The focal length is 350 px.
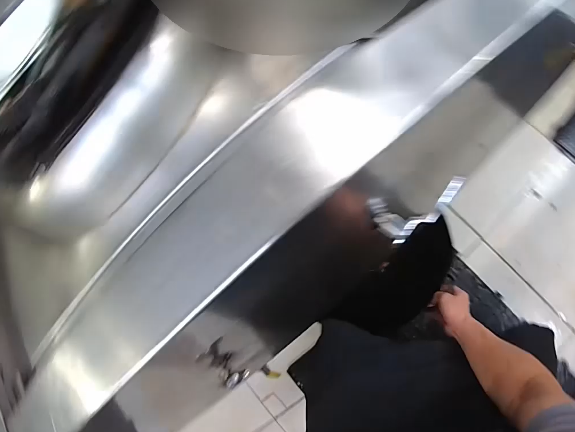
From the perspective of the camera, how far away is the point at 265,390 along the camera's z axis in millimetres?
989

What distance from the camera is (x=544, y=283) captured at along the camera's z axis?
2.477 ft

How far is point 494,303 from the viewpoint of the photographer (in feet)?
2.643

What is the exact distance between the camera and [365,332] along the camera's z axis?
62.0cm

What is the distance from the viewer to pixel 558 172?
2.686 feet

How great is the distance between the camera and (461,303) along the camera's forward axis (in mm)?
603

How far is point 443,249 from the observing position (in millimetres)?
716

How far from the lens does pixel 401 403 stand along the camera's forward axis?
570 mm

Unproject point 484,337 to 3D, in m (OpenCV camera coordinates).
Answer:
(0.309, 0.208, 0.484)

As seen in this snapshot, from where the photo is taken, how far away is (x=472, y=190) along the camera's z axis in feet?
2.908
